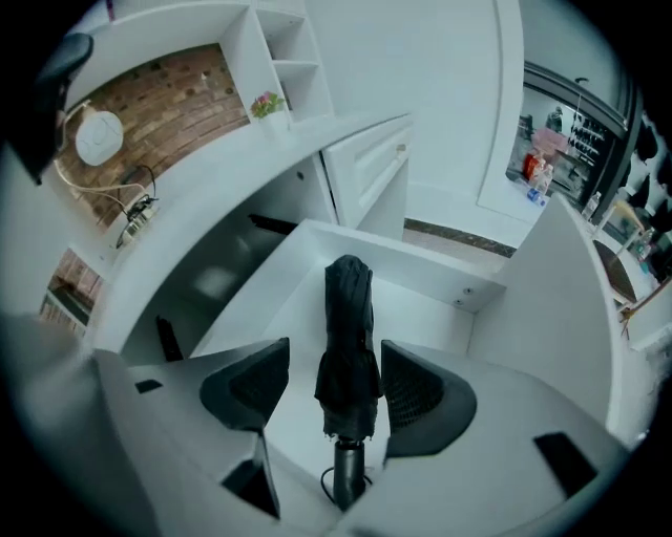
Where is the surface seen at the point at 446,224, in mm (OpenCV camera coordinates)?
(714, -265, 893)

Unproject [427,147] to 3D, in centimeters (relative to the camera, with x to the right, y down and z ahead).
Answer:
(45.5, -59.2, 61.8)

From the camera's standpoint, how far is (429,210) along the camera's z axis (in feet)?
2.896

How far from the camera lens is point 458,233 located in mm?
882

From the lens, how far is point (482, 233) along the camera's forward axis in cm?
78.5

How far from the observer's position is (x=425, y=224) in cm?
96.6

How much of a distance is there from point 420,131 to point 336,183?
738 millimetres

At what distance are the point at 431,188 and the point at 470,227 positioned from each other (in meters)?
0.365

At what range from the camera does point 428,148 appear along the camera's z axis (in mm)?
619

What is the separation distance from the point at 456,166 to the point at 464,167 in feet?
0.144

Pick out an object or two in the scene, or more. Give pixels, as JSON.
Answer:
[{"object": "open white drawer", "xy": [425, 309]}]

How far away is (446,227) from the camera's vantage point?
0.898 metres

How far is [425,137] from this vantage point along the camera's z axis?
58.7 cm

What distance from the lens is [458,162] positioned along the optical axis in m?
0.591
